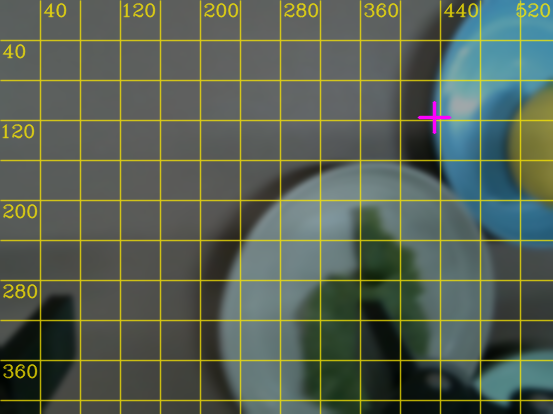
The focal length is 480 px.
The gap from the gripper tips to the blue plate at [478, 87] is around 28 centimetres.
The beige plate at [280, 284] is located 16 centimetres from the end effector's fingertips.
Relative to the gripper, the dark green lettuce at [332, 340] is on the right.
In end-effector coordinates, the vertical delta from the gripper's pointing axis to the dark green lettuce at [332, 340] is 8 centimetres down.
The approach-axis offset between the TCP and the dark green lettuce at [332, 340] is 15 centimetres.
